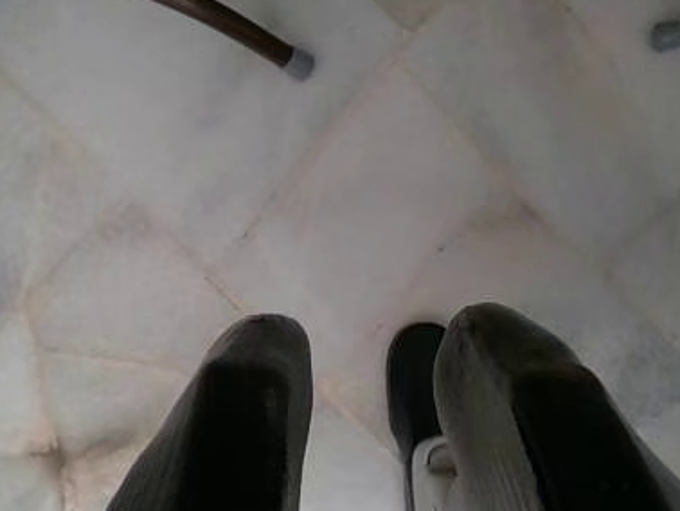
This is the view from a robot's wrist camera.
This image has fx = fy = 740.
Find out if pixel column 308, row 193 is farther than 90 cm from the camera No.
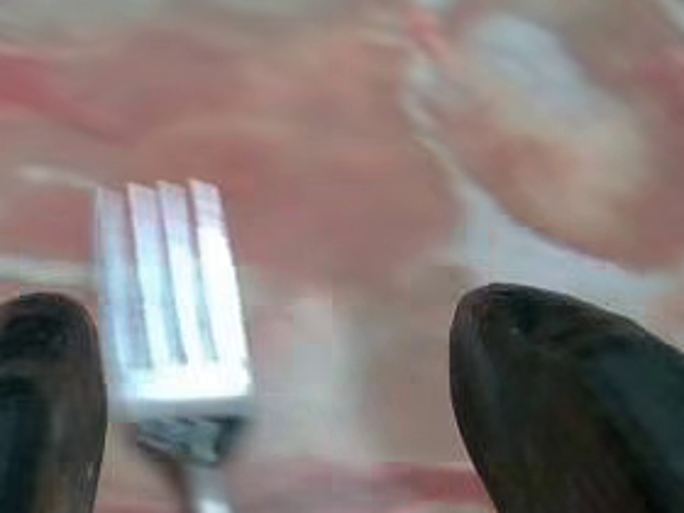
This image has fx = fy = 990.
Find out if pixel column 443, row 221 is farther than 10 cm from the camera Yes.
